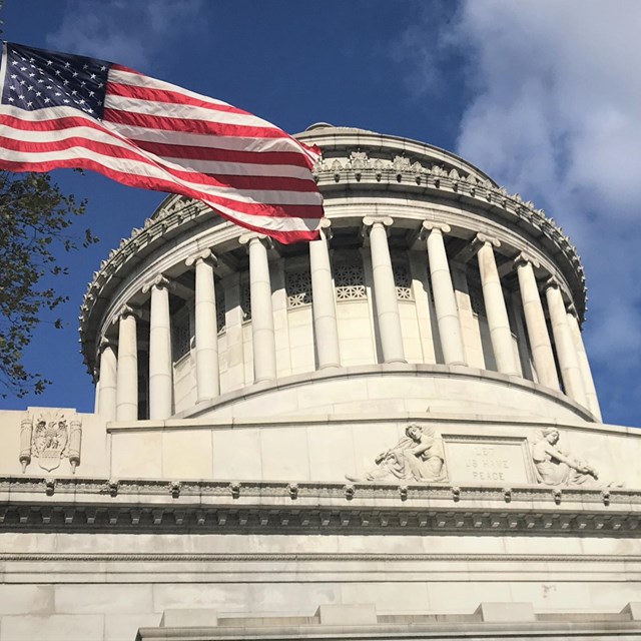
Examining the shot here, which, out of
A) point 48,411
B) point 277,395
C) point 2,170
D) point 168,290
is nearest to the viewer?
point 2,170

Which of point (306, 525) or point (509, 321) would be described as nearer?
point (306, 525)

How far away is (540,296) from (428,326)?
682 centimetres

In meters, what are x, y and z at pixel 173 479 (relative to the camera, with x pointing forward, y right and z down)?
(23.91, -3.09, 3.35)

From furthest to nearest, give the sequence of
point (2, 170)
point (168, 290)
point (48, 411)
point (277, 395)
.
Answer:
point (168, 290)
point (277, 395)
point (48, 411)
point (2, 170)

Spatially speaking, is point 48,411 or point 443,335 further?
point 443,335

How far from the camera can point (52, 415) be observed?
2509 centimetres

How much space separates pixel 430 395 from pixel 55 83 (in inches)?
665

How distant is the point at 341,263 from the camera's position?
137 ft

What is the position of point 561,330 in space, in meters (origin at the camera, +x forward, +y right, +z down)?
(42.97, 9.13, 0.36)

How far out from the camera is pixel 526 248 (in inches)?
1699

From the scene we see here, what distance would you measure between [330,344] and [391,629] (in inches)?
695

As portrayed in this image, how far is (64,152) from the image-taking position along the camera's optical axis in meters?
21.3

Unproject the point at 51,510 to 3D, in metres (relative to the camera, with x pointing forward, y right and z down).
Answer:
(22.95, -5.45, 3.84)

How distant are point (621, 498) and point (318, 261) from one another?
50.7ft

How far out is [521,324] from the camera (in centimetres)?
4369

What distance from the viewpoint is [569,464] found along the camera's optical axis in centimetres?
2800

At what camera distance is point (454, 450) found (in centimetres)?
2775

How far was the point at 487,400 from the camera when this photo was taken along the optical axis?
3566 centimetres

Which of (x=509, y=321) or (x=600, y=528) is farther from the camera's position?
(x=509, y=321)

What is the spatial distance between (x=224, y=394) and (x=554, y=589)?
568 inches

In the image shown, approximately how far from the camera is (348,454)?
27.0 m

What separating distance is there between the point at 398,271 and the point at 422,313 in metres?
2.27
